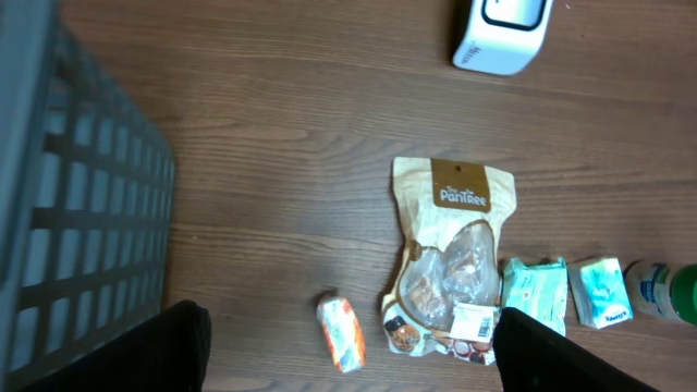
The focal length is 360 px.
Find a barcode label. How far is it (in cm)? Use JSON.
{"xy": [473, 325], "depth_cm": 38.5}
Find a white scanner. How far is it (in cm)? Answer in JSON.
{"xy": [502, 41], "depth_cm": 39.5}
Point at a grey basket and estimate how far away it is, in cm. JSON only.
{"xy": [88, 159], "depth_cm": 19.4}
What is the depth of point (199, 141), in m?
0.41
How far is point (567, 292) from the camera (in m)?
0.43
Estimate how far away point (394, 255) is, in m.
0.42
